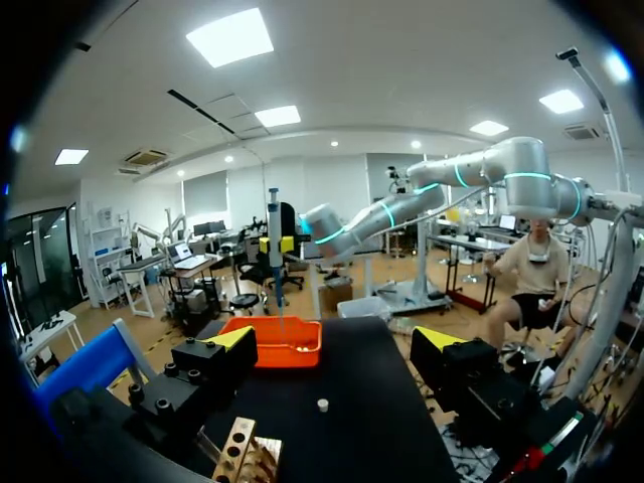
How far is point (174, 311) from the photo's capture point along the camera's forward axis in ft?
7.235

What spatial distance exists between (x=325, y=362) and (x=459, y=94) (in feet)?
10.333

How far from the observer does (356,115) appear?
9.466 ft

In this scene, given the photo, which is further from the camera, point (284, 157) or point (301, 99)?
point (284, 157)

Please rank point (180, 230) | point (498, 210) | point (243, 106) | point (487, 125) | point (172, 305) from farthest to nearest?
point (180, 230)
point (498, 210)
point (487, 125)
point (172, 305)
point (243, 106)

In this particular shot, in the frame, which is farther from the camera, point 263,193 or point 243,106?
point 263,193

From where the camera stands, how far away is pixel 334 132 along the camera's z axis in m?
3.377

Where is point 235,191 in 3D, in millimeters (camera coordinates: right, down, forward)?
(-2545, -1583, 5069)

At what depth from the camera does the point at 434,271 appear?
3442mm

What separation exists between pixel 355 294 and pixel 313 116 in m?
2.736

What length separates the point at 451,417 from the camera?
84.7 cm

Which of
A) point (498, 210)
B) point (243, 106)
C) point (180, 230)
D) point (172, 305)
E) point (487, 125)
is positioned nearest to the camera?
point (243, 106)

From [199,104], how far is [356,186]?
162.46 inches

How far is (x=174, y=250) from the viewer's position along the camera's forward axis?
72.56 inches

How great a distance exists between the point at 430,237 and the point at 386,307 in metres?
1.241

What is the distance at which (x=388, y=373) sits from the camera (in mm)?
460

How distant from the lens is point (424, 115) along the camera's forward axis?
2.711 metres

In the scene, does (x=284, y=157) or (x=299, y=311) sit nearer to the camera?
(x=299, y=311)

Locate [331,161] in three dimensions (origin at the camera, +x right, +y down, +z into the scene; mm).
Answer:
(-28, -2268, 5041)

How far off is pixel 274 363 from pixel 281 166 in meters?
5.193

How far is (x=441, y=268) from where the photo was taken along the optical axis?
3580mm

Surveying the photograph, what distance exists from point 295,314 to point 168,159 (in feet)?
13.129

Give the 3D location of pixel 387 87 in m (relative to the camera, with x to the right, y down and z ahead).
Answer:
(0.668, -1.997, 1.958)
